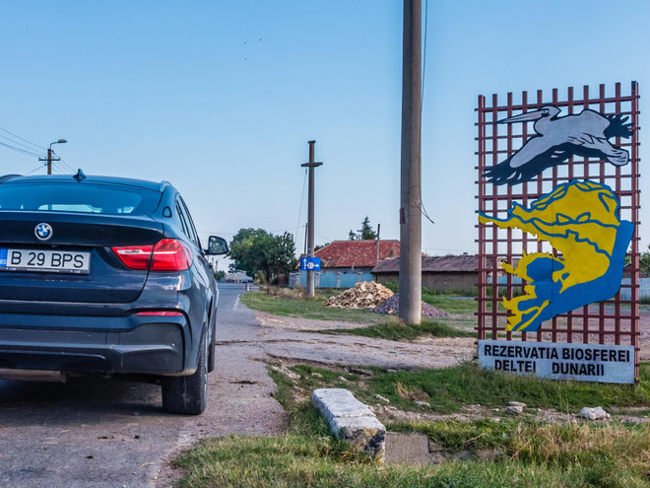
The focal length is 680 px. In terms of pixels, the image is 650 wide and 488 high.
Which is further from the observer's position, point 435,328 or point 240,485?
point 435,328

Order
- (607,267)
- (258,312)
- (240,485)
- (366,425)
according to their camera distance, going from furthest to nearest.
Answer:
(258,312) → (607,267) → (366,425) → (240,485)

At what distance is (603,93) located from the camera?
8.61 m

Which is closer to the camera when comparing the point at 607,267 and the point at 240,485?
the point at 240,485

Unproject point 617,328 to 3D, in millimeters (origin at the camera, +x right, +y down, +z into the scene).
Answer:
(3536, 1036, 8473)

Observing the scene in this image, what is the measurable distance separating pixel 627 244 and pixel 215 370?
5.05 meters

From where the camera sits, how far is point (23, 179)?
5.24 metres

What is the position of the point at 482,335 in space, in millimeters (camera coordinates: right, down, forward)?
(2036, 1197, 8954)

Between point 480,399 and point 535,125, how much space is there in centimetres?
354

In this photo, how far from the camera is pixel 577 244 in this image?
838 centimetres

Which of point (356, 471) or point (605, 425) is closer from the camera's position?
point (356, 471)

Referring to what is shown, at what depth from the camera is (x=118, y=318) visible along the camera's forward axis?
4.16 meters

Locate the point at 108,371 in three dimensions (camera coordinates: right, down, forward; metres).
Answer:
(-1.36, 0.80, 4.17)

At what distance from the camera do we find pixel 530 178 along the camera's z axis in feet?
28.5

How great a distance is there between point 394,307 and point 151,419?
2030 centimetres

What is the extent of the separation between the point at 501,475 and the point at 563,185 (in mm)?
5666

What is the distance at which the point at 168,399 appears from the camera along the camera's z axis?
16.1 feet

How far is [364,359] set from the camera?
33.4ft

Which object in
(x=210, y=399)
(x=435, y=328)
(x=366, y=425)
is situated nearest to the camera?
(x=366, y=425)

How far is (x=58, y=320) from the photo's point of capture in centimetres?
412

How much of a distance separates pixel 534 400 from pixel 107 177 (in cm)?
524

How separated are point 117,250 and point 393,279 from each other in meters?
64.0

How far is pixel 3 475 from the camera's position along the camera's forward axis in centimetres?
334
